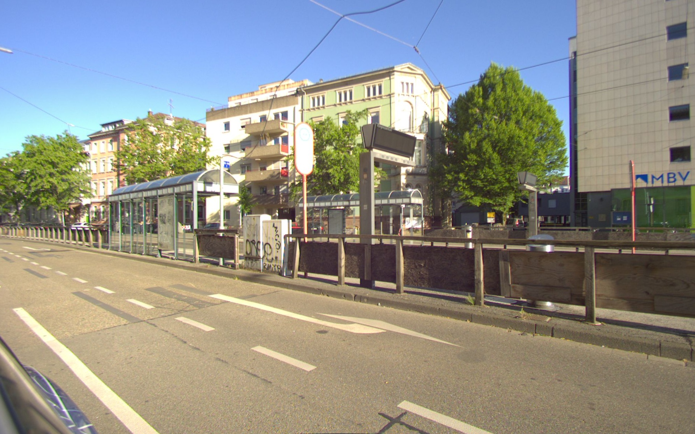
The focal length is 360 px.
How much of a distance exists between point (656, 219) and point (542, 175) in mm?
8499

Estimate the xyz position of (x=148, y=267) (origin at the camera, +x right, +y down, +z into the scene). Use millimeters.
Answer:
(-6358, 1642, 11872)

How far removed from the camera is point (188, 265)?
11.2m

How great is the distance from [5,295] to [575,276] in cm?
1045

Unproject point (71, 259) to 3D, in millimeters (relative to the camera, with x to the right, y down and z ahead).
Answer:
(-11074, 1732, 14796)

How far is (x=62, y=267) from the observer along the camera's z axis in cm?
1212

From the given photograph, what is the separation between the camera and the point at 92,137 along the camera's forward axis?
5960 centimetres

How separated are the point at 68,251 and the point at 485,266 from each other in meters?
21.1

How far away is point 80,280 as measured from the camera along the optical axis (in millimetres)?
9158

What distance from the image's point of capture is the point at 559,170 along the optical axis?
3410cm

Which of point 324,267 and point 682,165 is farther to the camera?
point 682,165

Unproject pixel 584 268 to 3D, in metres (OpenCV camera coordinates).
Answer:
(3.14, 0.67, 4.67)

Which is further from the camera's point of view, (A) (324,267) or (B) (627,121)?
(B) (627,121)

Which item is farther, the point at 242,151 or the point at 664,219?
the point at 242,151

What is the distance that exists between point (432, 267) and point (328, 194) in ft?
88.8

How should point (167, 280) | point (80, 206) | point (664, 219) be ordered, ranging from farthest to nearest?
point (80, 206) → point (664, 219) → point (167, 280)

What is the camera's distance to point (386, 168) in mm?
35968

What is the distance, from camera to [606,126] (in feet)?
106

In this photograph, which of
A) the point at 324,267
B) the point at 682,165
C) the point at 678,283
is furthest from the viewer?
the point at 682,165

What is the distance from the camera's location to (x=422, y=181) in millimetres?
34924

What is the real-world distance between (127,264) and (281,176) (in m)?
28.4

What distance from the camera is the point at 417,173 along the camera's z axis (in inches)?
1367

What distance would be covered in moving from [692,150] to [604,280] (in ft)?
130
